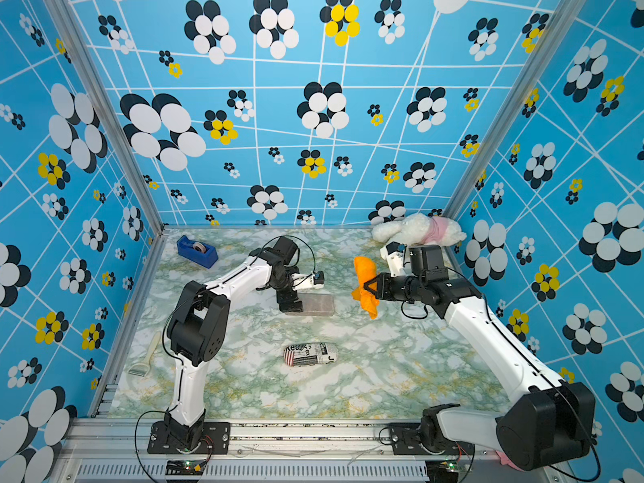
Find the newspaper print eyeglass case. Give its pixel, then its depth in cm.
(300, 353), 86.0 cm
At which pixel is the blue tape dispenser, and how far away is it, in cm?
(205, 256), 105.8 cm
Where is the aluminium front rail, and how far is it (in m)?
(107, 451), 0.739 m
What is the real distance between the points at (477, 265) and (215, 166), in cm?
99.5
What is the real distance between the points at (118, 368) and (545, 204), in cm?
128.3
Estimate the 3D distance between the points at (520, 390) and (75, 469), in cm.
95.0
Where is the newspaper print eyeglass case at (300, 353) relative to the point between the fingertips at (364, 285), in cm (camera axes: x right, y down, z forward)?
-17.3, 20.2, 4.2
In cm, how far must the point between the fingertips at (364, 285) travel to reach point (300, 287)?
17.5
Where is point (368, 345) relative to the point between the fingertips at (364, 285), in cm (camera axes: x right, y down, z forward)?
3.6, 19.4, 9.1
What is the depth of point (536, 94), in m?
0.81
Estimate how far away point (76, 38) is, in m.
0.73
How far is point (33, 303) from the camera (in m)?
0.66
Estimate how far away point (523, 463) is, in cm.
42.0
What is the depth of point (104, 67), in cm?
80.9
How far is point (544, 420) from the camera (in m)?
0.39
